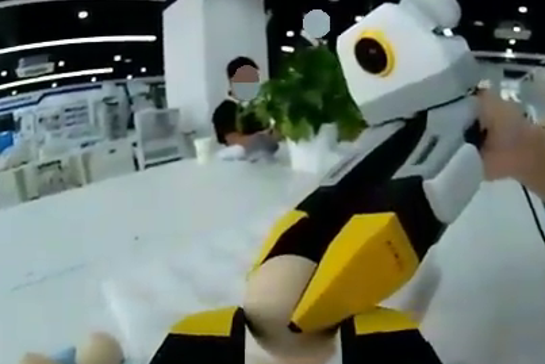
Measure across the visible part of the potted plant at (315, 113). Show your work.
Actual size ≈ 27.3 cm
Endpoints: (277, 69), (340, 141)
Size in the image = √((340 - 277)² + (141 - 69)²) = 96 px
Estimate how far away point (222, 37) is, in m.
3.181
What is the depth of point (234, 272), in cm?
27.7
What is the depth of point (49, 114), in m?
4.616
